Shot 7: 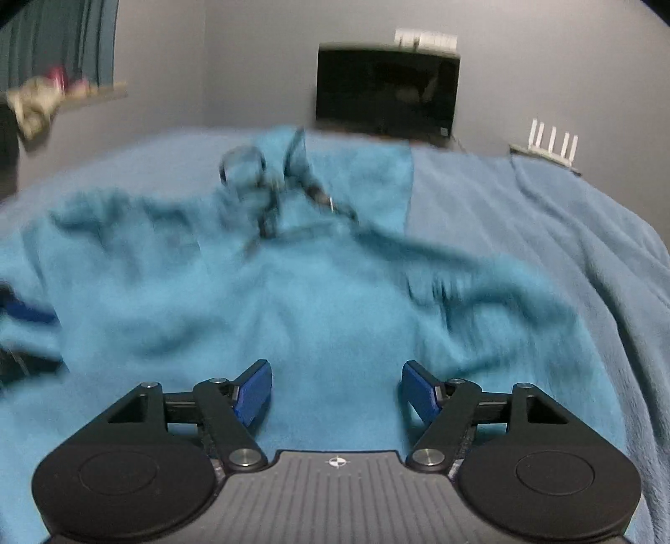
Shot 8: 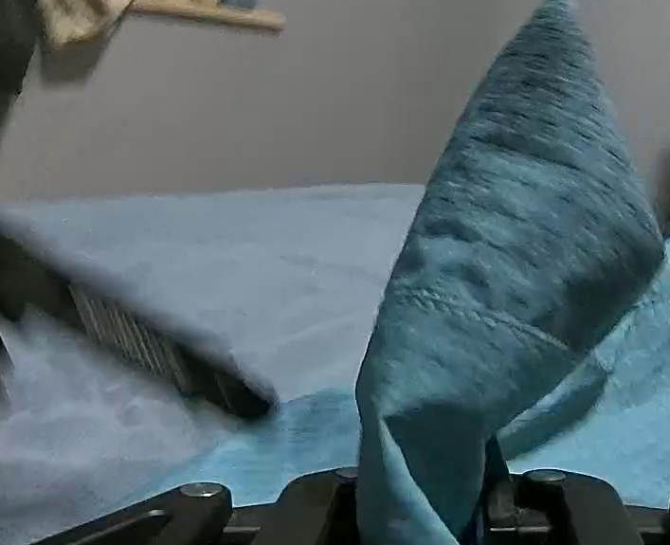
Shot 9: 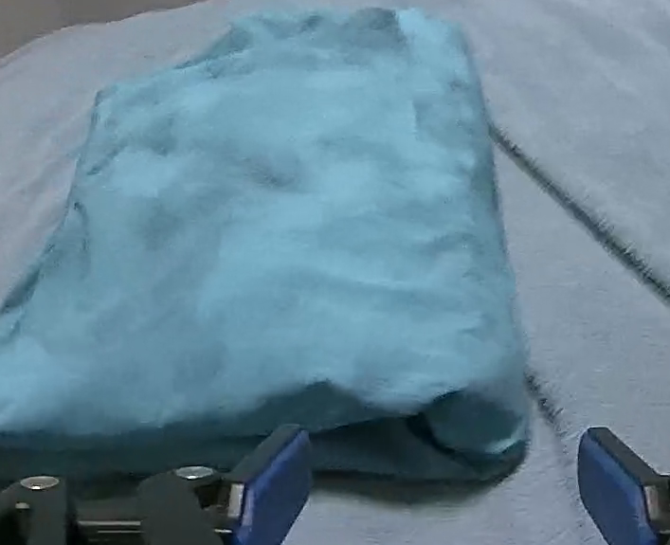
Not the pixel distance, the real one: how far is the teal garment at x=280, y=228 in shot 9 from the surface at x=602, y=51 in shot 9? Around 0.36m, point to point.
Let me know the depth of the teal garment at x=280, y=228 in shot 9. Somewhere near 0.28m.
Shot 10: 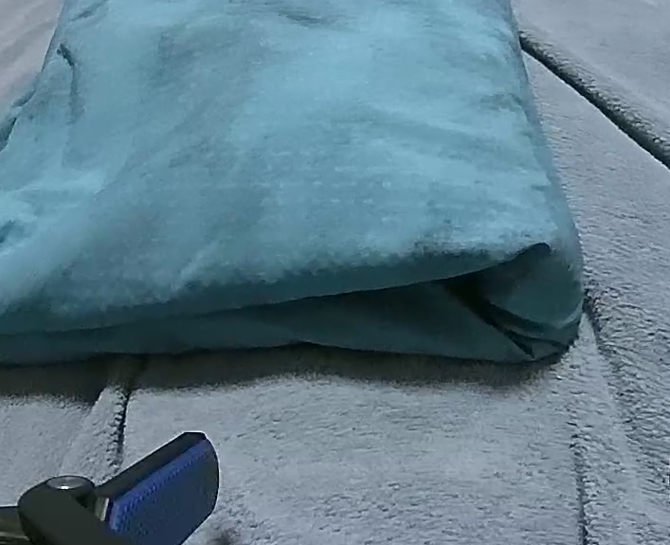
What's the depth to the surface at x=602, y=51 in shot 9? Roughly 0.51m.
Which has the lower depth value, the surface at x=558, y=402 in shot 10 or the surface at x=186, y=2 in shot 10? The surface at x=558, y=402 in shot 10 sits closer.
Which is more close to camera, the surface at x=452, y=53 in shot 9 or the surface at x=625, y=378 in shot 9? Going with the surface at x=625, y=378 in shot 9.
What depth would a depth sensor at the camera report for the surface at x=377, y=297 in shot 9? It's roughly 0.25m from the lens.
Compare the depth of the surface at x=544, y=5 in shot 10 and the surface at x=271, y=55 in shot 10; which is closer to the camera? Should be the surface at x=271, y=55 in shot 10.
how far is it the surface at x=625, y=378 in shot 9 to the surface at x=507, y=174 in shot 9 It's about 0.17m.
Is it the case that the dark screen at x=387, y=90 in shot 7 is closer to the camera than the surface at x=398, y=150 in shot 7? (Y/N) N
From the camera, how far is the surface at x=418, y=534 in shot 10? Around 0.17m.
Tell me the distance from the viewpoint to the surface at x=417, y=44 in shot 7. Estimated at 1.21m.
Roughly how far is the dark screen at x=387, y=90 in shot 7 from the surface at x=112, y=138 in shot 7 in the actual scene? It's about 1.73m.
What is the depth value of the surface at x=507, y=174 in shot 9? 0.40m from the camera.
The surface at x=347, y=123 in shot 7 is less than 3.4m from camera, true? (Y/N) Y
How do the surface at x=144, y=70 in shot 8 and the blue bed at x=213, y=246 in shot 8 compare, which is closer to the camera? That would be the blue bed at x=213, y=246 in shot 8.
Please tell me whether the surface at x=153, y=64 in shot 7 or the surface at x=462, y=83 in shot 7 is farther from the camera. The surface at x=153, y=64 in shot 7 is the more distant one.
